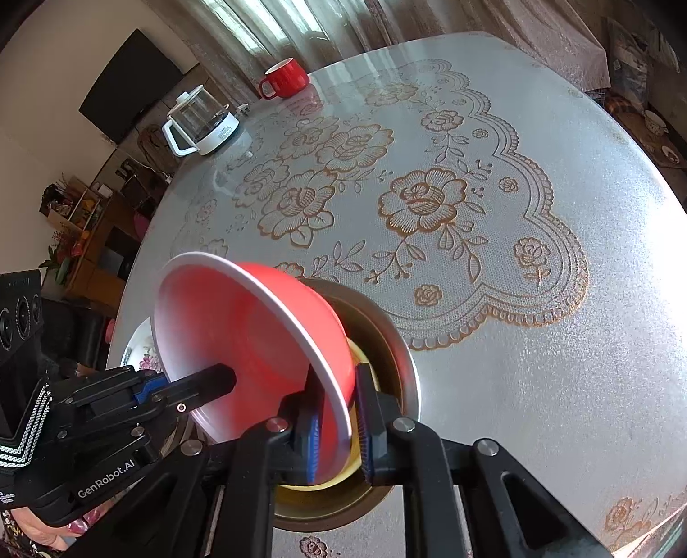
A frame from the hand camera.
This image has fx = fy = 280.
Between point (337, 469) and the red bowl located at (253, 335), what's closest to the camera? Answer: point (337, 469)
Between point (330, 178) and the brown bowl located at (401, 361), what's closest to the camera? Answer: brown bowl located at (401, 361)
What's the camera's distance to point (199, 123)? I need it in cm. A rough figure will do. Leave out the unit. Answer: 54
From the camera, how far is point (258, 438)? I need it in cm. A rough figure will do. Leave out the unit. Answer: 7
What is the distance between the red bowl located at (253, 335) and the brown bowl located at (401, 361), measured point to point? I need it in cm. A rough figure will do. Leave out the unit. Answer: 9
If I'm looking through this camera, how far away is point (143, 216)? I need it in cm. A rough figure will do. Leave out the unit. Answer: 225
